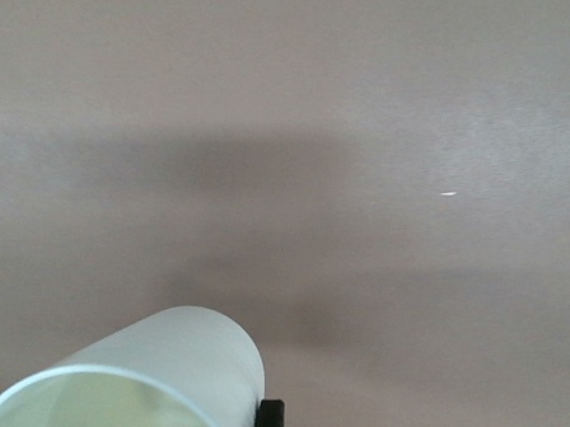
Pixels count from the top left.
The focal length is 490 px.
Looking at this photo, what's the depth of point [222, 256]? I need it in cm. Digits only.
27.6
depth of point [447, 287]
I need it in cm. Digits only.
26.0
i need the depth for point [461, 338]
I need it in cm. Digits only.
26.1
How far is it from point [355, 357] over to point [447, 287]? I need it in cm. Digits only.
6.3
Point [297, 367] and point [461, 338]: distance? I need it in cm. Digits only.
9.2
